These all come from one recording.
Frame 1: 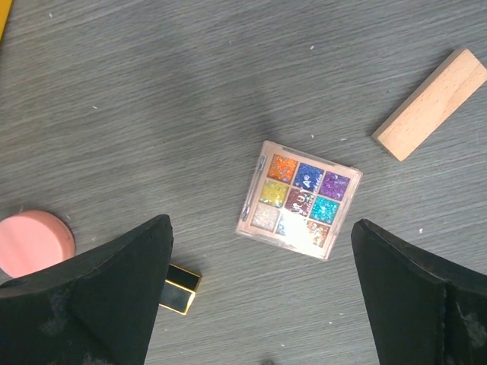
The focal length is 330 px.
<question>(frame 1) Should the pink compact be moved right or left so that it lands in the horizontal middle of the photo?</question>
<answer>Right.</answer>
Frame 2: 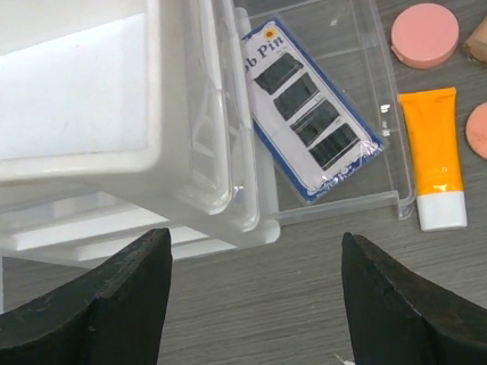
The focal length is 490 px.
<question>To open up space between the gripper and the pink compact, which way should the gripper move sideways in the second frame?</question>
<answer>Left.</answer>
